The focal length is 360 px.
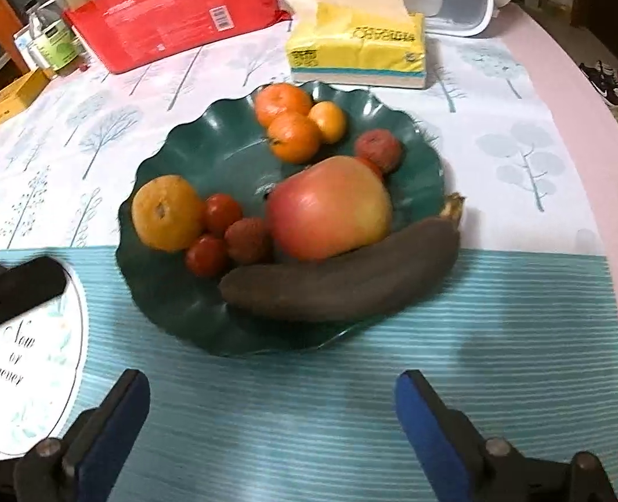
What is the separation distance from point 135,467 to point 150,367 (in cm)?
7.1

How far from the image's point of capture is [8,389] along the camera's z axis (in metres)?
0.22

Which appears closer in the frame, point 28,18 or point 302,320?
point 302,320

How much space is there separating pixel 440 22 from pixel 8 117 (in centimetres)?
83.0

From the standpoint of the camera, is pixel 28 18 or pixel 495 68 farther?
pixel 28 18

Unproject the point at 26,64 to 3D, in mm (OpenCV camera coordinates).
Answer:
(-682, -493, 582)

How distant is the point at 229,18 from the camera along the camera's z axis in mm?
409

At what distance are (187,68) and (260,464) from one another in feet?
1.52

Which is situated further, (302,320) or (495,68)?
(495,68)

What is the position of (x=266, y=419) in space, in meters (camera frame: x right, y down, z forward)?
(-0.023, 0.097, 0.188)

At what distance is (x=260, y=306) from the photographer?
0.19 m

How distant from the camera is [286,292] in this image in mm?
182

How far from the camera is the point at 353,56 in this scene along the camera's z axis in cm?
29.8

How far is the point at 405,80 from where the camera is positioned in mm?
305

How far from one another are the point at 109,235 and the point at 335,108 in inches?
8.75

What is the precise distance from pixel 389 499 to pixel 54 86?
83.2 cm

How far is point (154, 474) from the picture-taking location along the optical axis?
17.5 centimetres

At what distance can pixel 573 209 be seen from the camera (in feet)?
0.74

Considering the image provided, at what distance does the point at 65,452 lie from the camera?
0.06 metres

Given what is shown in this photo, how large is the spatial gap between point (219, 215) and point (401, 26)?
25.1cm

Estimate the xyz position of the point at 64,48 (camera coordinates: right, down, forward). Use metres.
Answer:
(-0.470, -0.421, 0.496)

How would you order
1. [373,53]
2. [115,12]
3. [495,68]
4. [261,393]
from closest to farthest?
[261,393], [373,53], [495,68], [115,12]

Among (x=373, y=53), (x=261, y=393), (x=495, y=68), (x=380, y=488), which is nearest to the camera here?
(x=380, y=488)
